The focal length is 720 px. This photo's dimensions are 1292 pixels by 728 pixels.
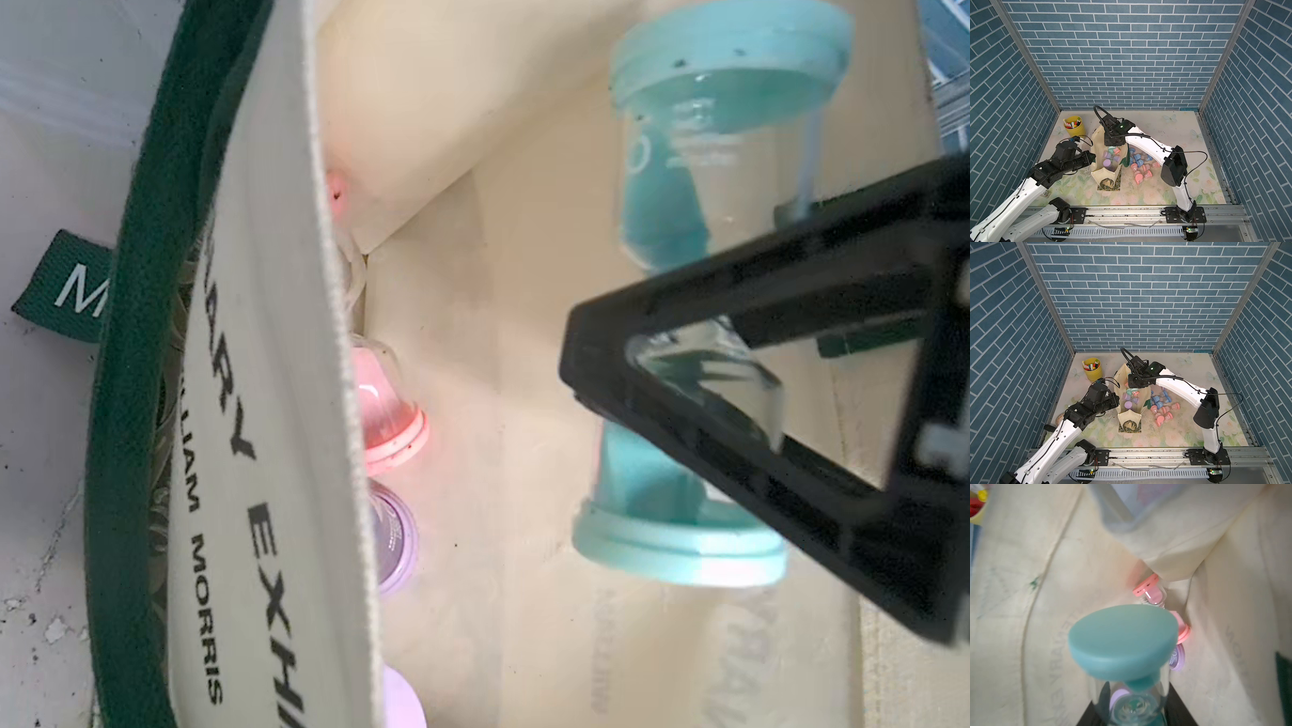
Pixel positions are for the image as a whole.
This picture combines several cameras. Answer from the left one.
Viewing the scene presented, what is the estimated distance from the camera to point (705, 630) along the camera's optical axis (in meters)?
0.214

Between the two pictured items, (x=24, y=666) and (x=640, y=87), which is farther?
(x=24, y=666)

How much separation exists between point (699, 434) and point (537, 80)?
0.114 meters

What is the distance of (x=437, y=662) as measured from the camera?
0.257 m

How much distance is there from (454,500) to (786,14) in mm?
175

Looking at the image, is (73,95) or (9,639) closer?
(9,639)

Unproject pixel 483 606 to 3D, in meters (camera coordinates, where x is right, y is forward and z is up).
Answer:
(-0.002, 0.258, -0.085)

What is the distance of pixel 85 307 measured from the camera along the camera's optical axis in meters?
0.258

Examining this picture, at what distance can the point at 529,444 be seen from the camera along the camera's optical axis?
0.260m

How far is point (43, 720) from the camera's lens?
22.0 cm

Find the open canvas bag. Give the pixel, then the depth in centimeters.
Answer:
[562,60], 20.0 centimeters

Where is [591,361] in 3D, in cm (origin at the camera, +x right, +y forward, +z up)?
(2.2, 16.0, -0.1)

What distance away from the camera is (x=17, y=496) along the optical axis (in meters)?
0.233

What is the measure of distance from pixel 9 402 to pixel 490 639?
190 mm

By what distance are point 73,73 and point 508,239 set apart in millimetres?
190

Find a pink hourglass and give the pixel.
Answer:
(390,417)

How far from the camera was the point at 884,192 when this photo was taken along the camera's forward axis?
125 mm

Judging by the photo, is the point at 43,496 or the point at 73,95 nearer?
the point at 43,496

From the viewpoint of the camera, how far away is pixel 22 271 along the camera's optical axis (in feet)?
0.834
